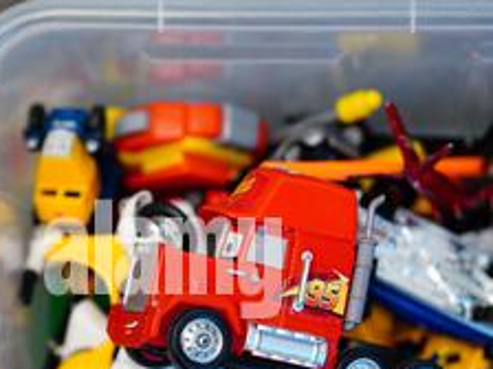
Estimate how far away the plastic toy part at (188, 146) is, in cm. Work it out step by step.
Opposite edges: (109, 136), (268, 136)
Actual span ≈ 6.4 cm
Span in the image = 268 - 109 = 159 px
Focal length ≈ 2400 px
Distance from the camera = focal length · actual span / span in the image = 2400 · 6.4 / 159 = 96.6 cm
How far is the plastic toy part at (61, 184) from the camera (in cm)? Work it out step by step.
Opposite edges: (64, 129), (64, 224)
Actual span ≈ 3.8 cm
Span in the image = 224 - 129 = 95 px
Distance from the camera = focal length · actual span / span in the image = 2400 · 3.8 / 95 = 96.0 cm
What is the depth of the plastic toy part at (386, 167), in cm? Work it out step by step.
Opposite edges: (263, 166), (483, 160)
Actual span ≈ 8.8 cm
Span in the image = √((483 - 263)² + (166 - 160)²) = 220 px
Distance from the camera = focal length · actual span / span in the image = 2400 · 8.8 / 220 = 96.0 cm
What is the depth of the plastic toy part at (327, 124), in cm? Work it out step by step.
Opposite edges: (271, 158), (383, 97)
Actual span ≈ 5.2 cm
Span in the image = √((383 - 271)² + (158 - 97)²) = 128 px
Distance from the camera = focal length · actual span / span in the image = 2400 · 5.2 / 128 = 97.5 cm
